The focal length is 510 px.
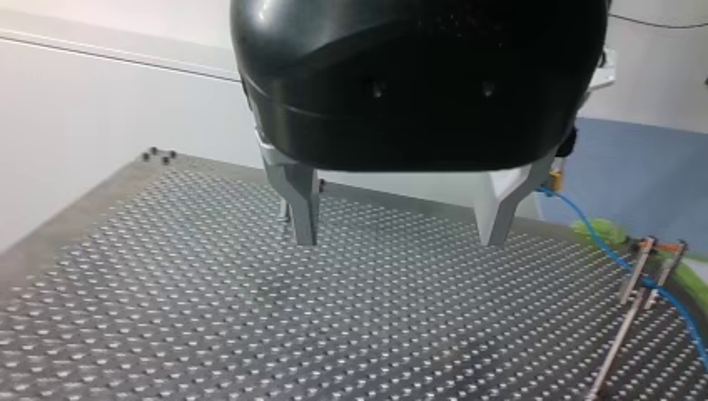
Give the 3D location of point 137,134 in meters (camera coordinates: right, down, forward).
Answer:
(-0.567, -0.209, 1.299)

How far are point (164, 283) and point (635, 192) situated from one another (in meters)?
0.905

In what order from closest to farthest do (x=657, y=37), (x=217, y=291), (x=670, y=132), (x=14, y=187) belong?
1. (x=217, y=291)
2. (x=670, y=132)
3. (x=657, y=37)
4. (x=14, y=187)

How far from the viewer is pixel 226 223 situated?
646 mm

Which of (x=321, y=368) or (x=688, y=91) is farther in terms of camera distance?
(x=688, y=91)

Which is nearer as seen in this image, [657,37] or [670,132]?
[670,132]

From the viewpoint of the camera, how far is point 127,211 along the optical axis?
0.630 m

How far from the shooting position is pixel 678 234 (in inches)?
36.00

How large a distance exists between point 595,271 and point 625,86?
0.873 m

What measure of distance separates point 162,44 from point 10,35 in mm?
345

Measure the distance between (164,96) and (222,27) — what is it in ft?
0.952

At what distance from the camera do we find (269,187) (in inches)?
30.21

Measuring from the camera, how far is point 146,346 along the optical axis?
433 millimetres

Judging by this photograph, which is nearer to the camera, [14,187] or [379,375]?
[379,375]

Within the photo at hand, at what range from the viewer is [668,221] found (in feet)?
3.112

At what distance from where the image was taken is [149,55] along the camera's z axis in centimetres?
122.4

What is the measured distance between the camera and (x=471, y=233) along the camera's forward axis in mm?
743

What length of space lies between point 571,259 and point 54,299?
636 millimetres

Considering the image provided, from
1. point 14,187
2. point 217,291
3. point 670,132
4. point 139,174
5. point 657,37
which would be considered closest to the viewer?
point 217,291

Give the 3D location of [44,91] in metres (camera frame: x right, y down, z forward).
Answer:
(-0.786, -0.312, 1.267)

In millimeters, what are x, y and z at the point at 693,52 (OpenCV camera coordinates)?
(860, -422, 1306)

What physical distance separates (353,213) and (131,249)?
30.3cm

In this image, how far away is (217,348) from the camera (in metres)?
0.448
